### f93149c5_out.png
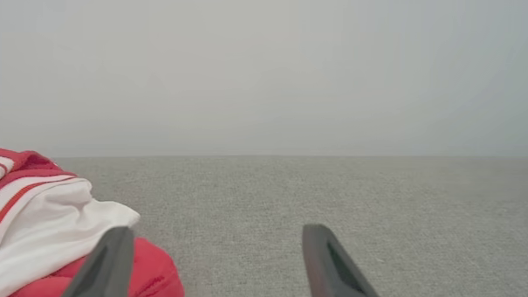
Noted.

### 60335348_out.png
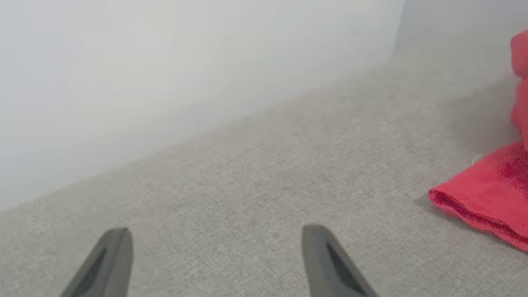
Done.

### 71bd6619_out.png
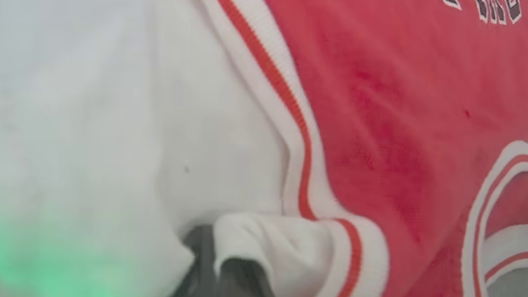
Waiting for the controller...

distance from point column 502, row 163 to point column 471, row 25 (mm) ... 67
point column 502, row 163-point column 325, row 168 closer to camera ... point column 325, row 168
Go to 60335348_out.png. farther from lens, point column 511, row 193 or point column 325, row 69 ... point column 325, row 69
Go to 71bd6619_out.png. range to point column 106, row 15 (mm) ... 88
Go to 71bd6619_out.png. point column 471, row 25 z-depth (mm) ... 214
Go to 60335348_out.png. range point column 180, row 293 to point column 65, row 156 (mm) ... 284
